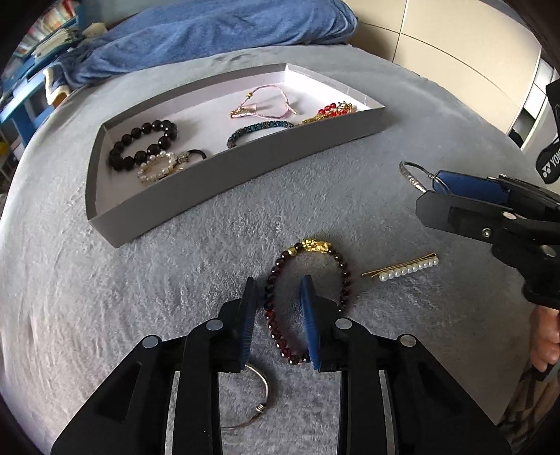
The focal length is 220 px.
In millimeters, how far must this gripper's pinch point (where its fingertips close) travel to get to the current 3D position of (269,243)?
29

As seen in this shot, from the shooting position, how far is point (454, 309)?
110 mm

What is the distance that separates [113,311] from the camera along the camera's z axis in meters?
0.103

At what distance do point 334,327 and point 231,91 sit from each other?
0.320 metres

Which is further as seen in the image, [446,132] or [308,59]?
[308,59]

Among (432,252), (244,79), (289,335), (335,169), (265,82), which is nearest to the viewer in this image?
(289,335)

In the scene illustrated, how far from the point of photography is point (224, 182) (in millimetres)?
150

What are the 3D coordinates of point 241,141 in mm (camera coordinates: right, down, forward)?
(-37, -87, 195)

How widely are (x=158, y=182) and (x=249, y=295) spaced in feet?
0.278

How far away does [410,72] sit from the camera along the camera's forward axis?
1.719 feet

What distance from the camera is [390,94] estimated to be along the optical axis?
33.0 centimetres

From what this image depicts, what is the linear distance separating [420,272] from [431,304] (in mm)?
25

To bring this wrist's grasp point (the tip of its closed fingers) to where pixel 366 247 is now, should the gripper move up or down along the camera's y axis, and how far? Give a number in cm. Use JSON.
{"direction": "up", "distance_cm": 2.4}

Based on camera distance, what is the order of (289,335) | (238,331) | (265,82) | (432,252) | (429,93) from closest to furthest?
(238,331)
(289,335)
(432,252)
(265,82)
(429,93)

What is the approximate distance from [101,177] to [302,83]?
297 millimetres

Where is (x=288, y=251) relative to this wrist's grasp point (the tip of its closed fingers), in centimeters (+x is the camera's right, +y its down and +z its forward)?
(0.5, -2.3, 0.2)

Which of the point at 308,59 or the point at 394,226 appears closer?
the point at 394,226

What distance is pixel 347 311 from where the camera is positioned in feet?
0.375

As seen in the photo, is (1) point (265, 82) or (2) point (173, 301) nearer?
(2) point (173, 301)

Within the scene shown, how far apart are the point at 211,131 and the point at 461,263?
272mm

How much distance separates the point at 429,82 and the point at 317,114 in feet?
2.099

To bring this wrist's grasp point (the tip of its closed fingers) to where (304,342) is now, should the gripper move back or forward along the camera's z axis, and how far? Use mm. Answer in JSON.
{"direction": "back", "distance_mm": 26}

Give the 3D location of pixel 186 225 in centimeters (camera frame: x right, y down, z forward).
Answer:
(-6.6, -0.4, 14.1)

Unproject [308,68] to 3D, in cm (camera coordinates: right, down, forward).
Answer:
(6.6, -37.7, 39.1)

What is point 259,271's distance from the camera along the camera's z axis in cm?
12.7

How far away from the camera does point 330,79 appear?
0.236 meters

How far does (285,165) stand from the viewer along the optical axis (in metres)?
0.178
